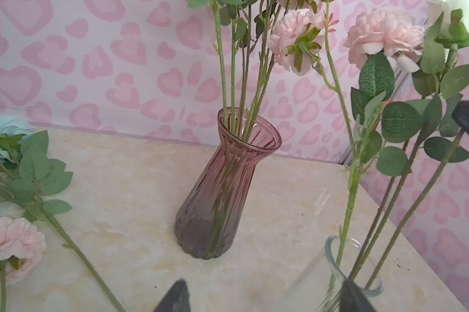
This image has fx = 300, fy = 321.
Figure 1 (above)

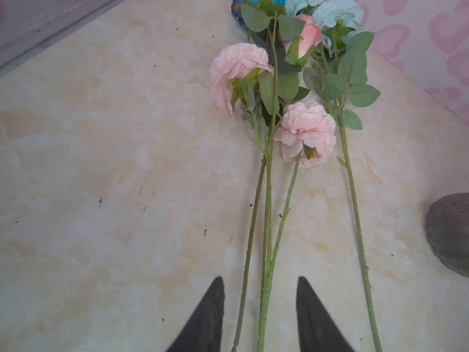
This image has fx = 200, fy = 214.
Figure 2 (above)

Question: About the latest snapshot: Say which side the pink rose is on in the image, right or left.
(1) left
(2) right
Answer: 2

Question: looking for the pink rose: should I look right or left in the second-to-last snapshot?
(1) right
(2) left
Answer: 2

